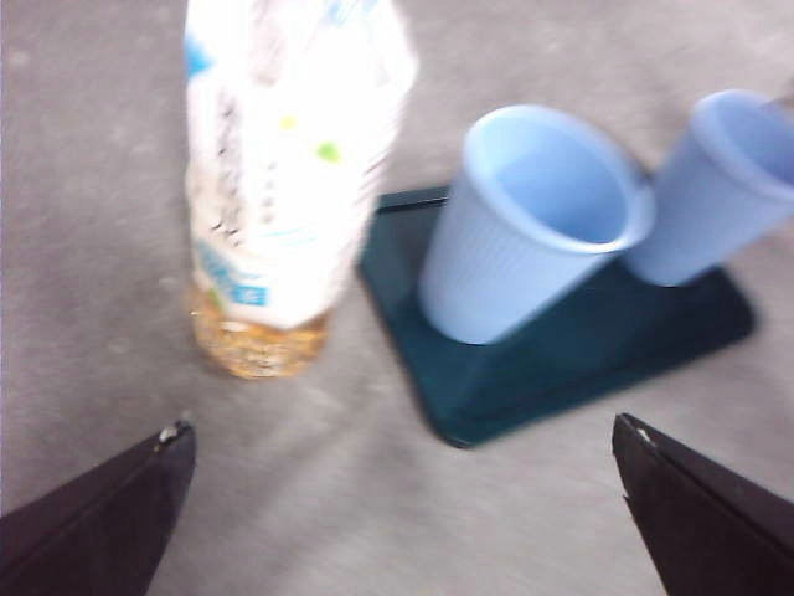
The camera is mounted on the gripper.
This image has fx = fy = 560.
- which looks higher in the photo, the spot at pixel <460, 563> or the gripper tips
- the gripper tips
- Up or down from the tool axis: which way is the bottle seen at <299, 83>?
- up
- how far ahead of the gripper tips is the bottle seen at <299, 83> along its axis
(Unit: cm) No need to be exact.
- ~5 centimeters
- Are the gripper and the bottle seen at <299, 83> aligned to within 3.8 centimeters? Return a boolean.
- false
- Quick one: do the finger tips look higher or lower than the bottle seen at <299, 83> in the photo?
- lower
